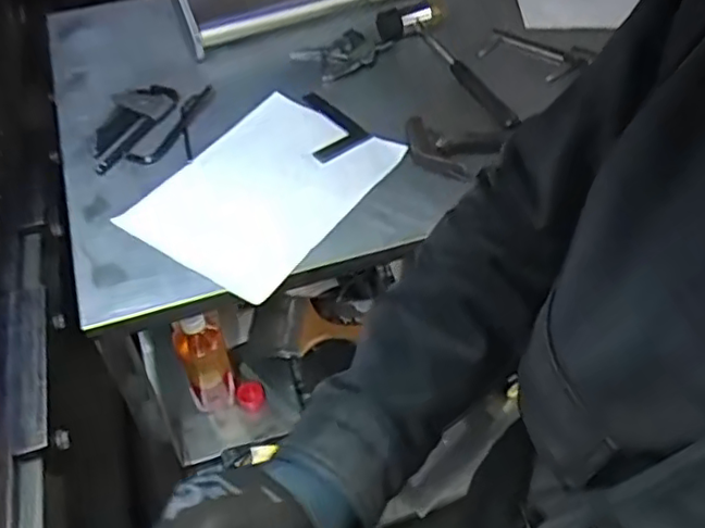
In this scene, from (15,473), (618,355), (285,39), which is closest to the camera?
(618,355)

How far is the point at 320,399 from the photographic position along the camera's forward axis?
395mm

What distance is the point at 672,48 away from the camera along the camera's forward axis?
0.961 ft

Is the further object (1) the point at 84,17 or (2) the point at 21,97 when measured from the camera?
(1) the point at 84,17

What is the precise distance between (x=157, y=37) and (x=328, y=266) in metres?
0.523

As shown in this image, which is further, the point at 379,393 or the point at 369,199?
the point at 369,199

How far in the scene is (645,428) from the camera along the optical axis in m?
0.299

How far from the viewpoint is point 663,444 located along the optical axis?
0.291 m

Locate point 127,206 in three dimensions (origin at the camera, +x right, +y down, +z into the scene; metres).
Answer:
(-0.262, -0.067, 0.780)

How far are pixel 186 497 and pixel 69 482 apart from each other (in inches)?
39.66

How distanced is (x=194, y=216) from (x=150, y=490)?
777 mm

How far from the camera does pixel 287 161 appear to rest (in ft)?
2.784

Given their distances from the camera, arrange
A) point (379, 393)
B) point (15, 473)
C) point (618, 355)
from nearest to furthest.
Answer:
point (618, 355) → point (379, 393) → point (15, 473)

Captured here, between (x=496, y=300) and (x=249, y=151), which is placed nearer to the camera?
(x=496, y=300)

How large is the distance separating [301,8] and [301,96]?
0.194m

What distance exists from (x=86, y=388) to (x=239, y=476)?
929mm

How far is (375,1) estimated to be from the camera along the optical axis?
103.6 cm

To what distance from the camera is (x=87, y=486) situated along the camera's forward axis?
48.73 inches

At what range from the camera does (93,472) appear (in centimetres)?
123.9

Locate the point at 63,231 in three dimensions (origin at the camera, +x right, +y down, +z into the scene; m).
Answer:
(-0.367, -0.041, 0.850)

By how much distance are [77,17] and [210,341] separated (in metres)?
0.554

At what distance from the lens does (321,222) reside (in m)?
0.829

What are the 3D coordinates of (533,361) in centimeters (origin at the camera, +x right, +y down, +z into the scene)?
(10.6, 5.7, 39.1)
